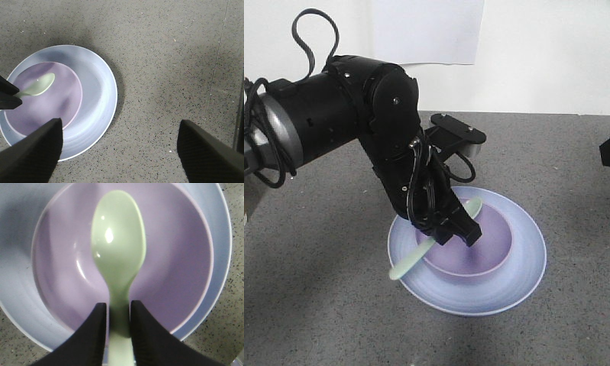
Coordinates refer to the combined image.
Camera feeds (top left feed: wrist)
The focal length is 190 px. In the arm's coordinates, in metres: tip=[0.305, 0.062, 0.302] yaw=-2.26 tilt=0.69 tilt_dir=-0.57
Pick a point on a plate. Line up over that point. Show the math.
Plate: at (100, 91)
Going straight down, the gripper lands at: (131, 142)
Error right in the picture ~ -0.062 m
Error up in the picture ~ 0.095 m
Picture right, in the arm's axes = (cos(yaw), sin(yaw)) = (cos(-2.26), sin(-2.26)) = (-0.636, -0.772)
Picture up, in the arm's axes = (-sin(yaw), cos(yaw)) = (0.772, -0.636)
Move = error right * picture right + error up * picture up = -0.062 * (-0.636, -0.772) + 0.095 * (0.772, -0.636) = (0.113, -0.013) m
Goal = tip + move = (0.305, 0.062) + (0.113, -0.013) = (0.418, 0.049) m
Distance to move = sqrt(0.113**2 + (-0.013)**2) = 0.114 m
Lined up already (within 0.02 m)? 0.114 >= 0.02, so no
